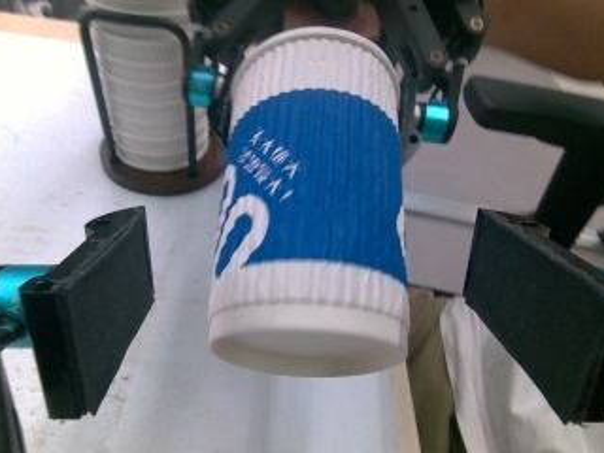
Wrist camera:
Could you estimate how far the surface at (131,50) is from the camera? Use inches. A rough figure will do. Depth: 10 in.
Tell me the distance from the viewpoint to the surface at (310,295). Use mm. 97 mm.
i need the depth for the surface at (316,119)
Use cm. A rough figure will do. 12 cm or so.
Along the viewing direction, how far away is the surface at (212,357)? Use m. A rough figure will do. Somewhere near 0.23 m.
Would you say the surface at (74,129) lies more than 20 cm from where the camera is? yes
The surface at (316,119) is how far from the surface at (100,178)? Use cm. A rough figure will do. 26 cm
